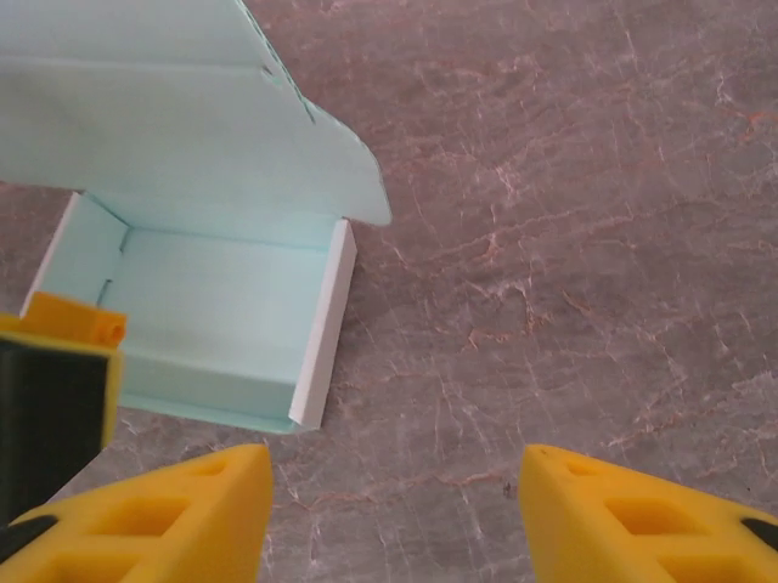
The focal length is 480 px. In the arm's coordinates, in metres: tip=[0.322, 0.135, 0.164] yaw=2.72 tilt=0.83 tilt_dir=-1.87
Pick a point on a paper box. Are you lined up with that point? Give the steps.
Paper box: pixel (219, 304)
Spot straight below the gripper: (435, 468)
Gap right in the picture ≈ -0.121 m
Gap up in the picture ≈ 0.088 m
Picture right, in the arm's axes = (cos(yaw), sin(yaw)) = (cos(2.72), sin(2.72)) = (-0.912, 0.409)
Picture up, in the arm's axes = (-sin(yaw), cos(yaw)) = (-0.409, -0.912)
Move = gap right · picture right + gap up · picture up = -0.121 · (-0.912, 0.409) + 0.088 · (-0.409, -0.912) = (0.074, -0.130) m
Goal = tip + move = (0.322, 0.135) + (0.074, -0.130) = (0.396, 0.005) m
Distance to move = √(0.074² + (-0.130)²) = 0.150 m
Lined up (within 0.02 m)? 0.150 ≥ 0.02, so no
